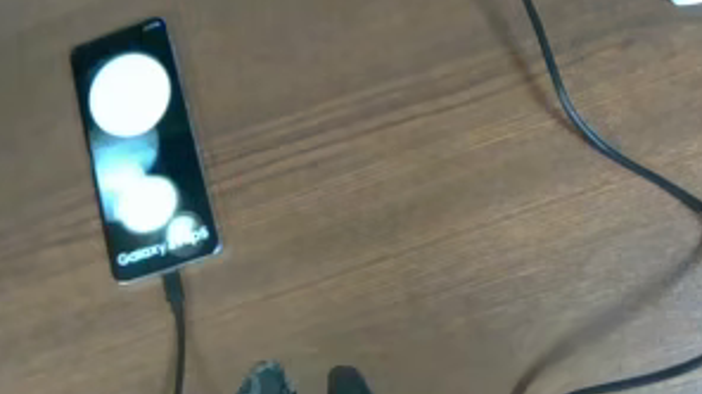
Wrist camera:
Q: How broad is the phone, in millimetres? No need to be exact.
A: I'd say 69 mm.
Q: Checking: how far is the phone from my camera right now, in millimetres? No need to be exact.
A: The depth is 500 mm.
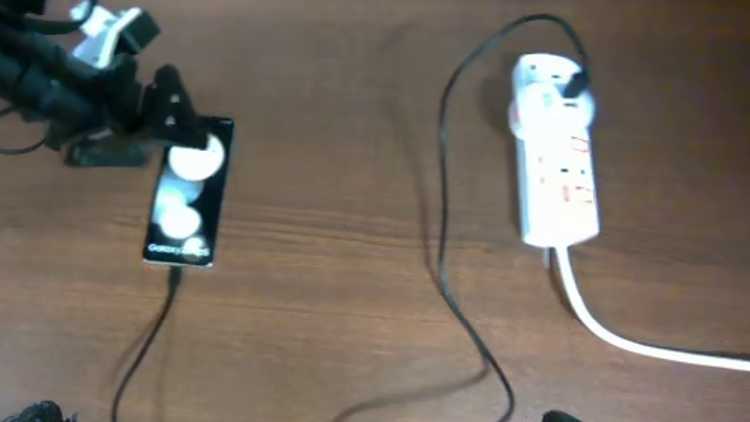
Q: How broad is the white adapter near (551, 118), in millimetres? No need to be exact.
A: I'd say 70 mm.
Q: Checking: how far is the white adapter near (551, 118) from my camera right now, in millimetres? No need to be exact.
A: The depth is 460 mm.
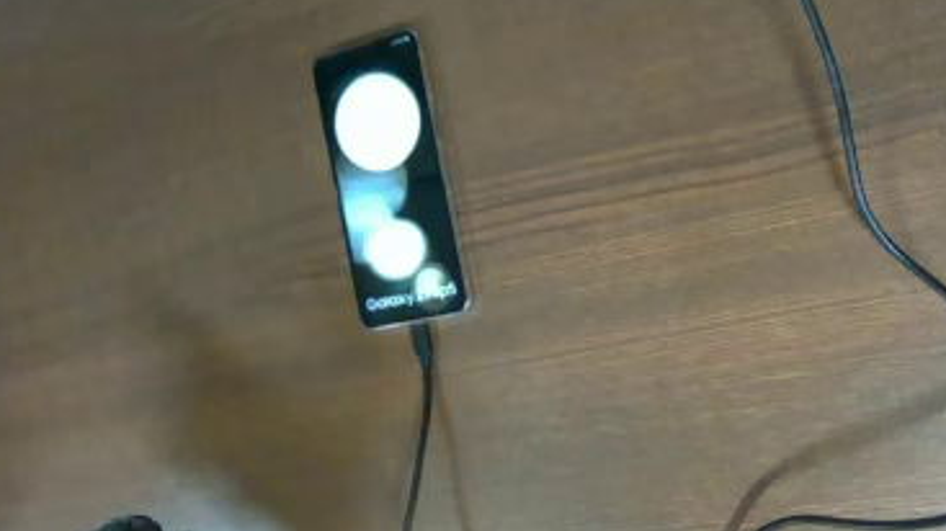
Q: Checking: how far is the phone from my camera right now, in millimetres? No need to be exact.
A: The depth is 491 mm.
